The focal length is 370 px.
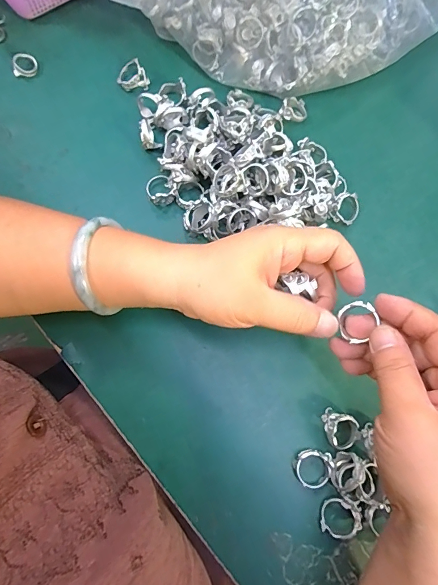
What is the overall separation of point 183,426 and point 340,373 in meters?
0.128

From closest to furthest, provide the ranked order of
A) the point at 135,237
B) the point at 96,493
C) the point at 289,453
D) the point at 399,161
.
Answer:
the point at 96,493 → the point at 135,237 → the point at 289,453 → the point at 399,161

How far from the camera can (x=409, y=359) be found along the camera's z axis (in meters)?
0.199

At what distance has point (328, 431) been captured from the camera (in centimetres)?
26.8

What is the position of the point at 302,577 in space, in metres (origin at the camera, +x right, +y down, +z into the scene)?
(0.058, 0.197, 0.255)

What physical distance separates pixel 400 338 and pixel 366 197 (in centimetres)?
16.8

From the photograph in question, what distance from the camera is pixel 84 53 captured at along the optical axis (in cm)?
36.2

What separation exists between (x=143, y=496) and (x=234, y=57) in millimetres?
364

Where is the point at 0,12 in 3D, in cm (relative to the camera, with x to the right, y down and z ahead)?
(-21.9, -28.1, 36.9)

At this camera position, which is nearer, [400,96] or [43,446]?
[43,446]

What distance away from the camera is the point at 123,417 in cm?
28.0

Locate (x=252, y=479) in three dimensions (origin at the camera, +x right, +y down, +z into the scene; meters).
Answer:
(0.024, 0.138, 0.272)

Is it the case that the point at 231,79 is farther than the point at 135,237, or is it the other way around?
the point at 231,79

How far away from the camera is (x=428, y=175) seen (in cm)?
33.1

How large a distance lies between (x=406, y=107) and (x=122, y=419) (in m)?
0.378

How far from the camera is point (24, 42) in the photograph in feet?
1.193

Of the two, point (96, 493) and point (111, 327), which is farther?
point (111, 327)

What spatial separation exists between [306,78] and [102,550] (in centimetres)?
38.2

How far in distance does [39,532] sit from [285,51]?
40.1 centimetres

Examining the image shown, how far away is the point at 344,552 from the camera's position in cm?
25.8

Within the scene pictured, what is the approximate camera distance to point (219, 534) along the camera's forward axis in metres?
0.262

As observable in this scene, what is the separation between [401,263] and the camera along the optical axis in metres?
0.313

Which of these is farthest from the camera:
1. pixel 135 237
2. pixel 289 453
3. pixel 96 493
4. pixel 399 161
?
pixel 399 161
